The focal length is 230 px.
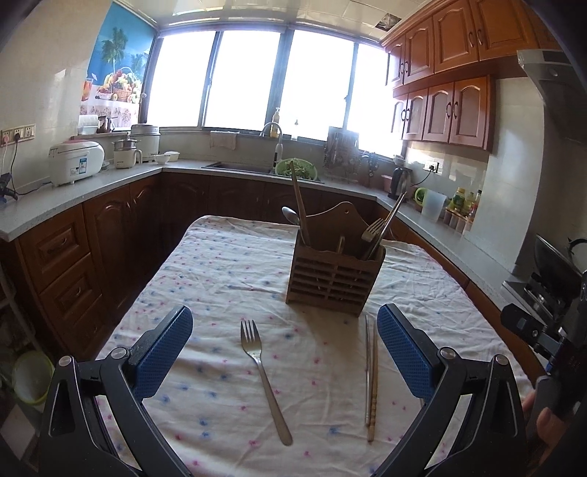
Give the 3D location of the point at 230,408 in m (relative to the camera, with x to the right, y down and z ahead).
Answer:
(-0.058, 0.190, 0.200)

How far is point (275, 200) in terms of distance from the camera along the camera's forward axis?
1393mm

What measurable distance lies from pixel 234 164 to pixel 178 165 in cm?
50.0

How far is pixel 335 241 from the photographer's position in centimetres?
39.9

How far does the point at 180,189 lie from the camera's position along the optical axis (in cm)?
135.3

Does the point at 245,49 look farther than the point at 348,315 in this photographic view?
Yes

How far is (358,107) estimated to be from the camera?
1.768 meters

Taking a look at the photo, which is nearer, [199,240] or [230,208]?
[199,240]

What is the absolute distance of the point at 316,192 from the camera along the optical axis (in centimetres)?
136.8

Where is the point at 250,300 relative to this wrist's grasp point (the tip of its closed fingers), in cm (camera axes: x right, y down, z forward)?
(-5.7, 6.9, 25.6)

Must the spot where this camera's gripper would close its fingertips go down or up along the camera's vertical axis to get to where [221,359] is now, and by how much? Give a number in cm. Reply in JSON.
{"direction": "down", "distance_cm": 12.1}

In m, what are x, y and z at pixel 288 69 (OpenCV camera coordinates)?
(0.054, -1.573, 1.646)

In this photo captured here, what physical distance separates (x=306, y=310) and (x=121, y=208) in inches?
42.59

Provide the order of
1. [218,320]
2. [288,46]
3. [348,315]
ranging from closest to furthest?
1. [218,320]
2. [348,315]
3. [288,46]

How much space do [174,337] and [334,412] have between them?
23.4 cm

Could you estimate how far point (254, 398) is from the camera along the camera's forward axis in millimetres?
220

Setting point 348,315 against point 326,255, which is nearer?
point 326,255

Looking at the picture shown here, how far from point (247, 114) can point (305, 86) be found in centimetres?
59.8

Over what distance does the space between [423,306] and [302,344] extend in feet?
1.021

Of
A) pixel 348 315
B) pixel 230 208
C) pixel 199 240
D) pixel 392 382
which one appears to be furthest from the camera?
pixel 230 208

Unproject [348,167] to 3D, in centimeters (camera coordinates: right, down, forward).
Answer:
(51.4, -57.3, 165.3)

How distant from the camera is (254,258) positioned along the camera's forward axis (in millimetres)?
523

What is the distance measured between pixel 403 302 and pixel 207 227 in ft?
1.824

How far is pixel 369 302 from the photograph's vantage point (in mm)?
431

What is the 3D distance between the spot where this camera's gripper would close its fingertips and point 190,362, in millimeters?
207

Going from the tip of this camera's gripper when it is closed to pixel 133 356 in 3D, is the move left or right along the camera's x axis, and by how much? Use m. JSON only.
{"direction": "left", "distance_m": 0.054}

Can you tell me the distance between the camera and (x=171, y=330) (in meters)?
0.084
